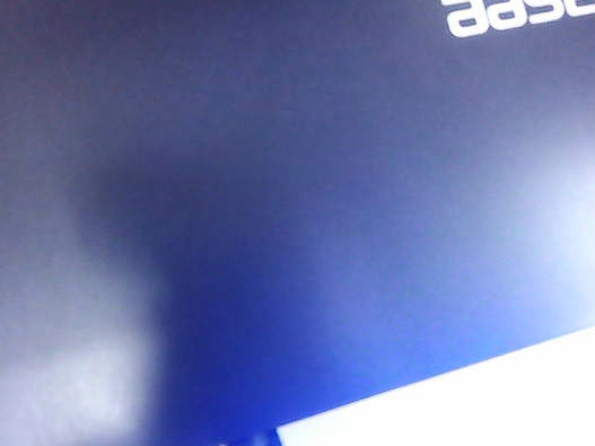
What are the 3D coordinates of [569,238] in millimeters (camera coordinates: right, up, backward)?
(54, -3, -100)

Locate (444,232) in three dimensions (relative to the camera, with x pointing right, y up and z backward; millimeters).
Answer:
(28, -2, -97)

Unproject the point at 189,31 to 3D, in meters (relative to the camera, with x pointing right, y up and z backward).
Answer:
(-0.020, 0.035, -0.095)

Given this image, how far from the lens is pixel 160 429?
0.09 m

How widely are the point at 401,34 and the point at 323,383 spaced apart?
0.07 meters

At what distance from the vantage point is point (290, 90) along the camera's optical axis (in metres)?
0.10

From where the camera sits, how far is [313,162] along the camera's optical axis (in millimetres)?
95

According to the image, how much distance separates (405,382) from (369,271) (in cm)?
2.1

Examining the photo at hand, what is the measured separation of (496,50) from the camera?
0.10 meters

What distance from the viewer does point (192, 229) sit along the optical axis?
9.1 cm

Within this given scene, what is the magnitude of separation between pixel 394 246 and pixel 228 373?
0.123 ft

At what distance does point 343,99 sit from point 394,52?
14 millimetres

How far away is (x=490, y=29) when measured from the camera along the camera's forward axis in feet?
0.34

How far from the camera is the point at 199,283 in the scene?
9.0cm

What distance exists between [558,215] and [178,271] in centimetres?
7.4

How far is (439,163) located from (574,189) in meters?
0.03

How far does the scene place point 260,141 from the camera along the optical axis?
0.09 m

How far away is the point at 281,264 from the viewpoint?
92mm
